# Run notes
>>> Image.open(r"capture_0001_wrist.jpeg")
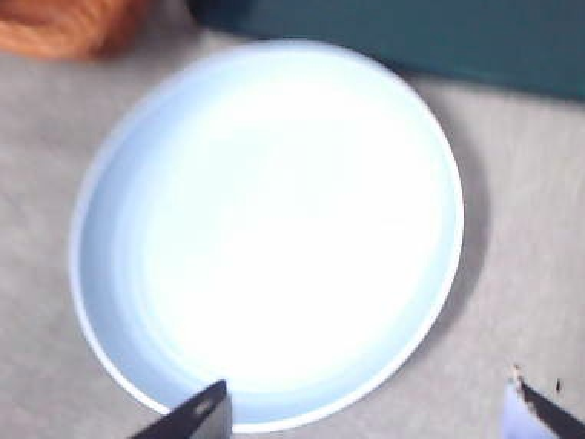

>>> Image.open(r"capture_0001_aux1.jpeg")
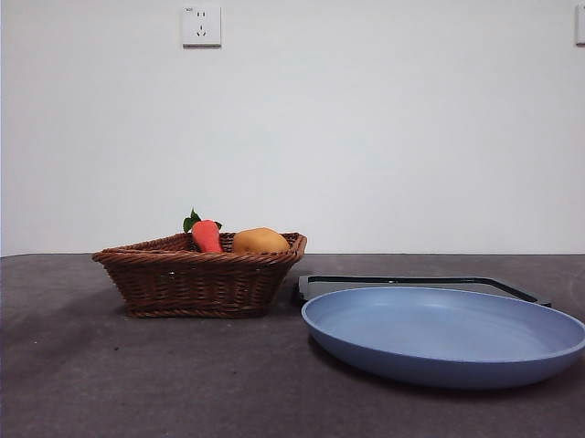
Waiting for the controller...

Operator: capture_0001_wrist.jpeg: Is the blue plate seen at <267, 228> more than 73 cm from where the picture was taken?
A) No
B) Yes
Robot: A
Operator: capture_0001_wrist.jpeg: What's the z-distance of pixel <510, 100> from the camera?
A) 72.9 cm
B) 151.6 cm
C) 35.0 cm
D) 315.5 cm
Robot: C
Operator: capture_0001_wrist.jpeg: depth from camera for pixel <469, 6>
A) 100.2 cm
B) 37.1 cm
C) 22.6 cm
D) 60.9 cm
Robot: B
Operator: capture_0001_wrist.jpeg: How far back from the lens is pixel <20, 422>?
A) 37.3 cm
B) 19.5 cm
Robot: A
